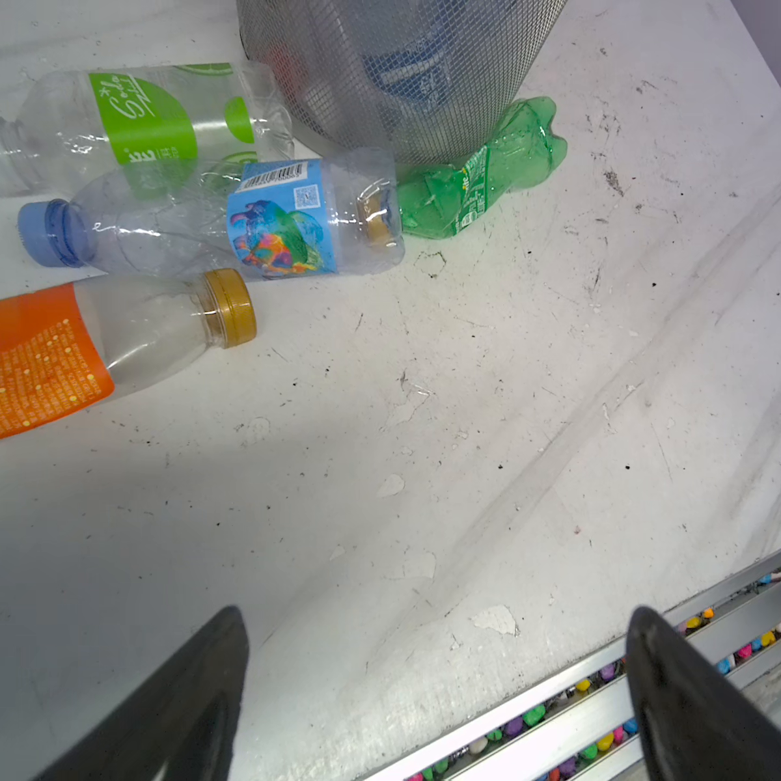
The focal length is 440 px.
Which direction, left or right, should a viewer glance to move from the blue-capped bottle at (177, 218) over to the all-green bottle at (446, 196) in this picture? Format: JSON Answer: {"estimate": "right"}
Reading the image from left to right, which do you come to first, the blue label at (277, 204) or the all-green bottle at (446, 196)? Format: JSON Answer: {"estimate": "the blue label"}
On which side should I place a label so it stays clear of the green label at (146, 123), right or left? Format: JSON Answer: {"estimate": "right"}
